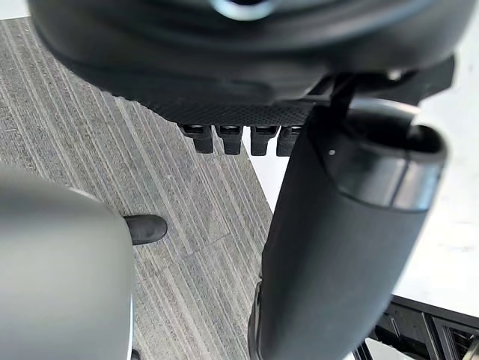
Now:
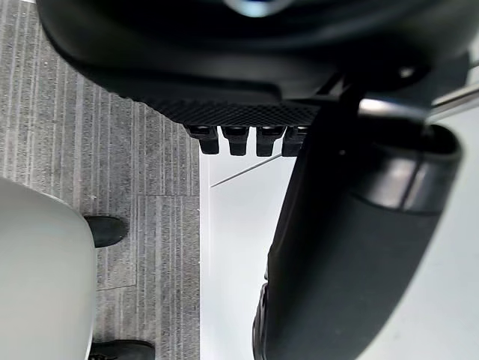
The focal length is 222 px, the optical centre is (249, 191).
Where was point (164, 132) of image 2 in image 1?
hidden
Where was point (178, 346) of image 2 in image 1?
hidden
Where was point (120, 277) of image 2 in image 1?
[220, 228]
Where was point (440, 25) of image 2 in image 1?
on the gripper
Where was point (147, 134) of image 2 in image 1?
hidden
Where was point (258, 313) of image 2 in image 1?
on the gripper
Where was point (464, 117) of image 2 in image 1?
out of view
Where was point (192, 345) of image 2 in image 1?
hidden
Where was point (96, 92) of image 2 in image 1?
hidden
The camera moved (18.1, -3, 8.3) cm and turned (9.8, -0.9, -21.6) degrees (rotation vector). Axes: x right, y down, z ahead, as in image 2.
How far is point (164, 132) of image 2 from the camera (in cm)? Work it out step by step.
Match in image 1: hidden, so can't triangulate
Depth ≈ 59.8 cm
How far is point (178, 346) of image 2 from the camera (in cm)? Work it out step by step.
Match in image 1: hidden, so can't triangulate
Depth ≈ 56.8 cm
